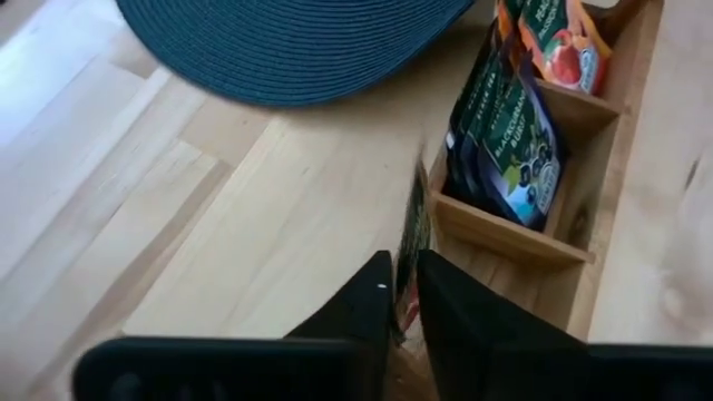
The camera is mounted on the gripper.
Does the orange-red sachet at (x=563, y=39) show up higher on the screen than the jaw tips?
Yes.
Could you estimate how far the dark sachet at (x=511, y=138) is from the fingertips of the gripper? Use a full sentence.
The gap from the gripper tips to the dark sachet at (x=511, y=138) is around 0.095 m.
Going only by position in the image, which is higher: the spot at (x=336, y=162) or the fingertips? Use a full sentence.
The spot at (x=336, y=162) is higher in the image.
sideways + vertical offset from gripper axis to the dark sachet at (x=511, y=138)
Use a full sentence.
To center the dark sachet at (x=511, y=138) on the tool axis, the gripper moves 0.059 m to the right and 0.027 m up.
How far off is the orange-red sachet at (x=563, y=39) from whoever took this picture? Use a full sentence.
The orange-red sachet at (x=563, y=39) sits 0.190 m from the camera.
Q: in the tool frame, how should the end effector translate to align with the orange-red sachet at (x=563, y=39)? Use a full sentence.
Lining up the fingers on the orange-red sachet at (x=563, y=39) means moving them 0.098 m to the right and 0.073 m up.
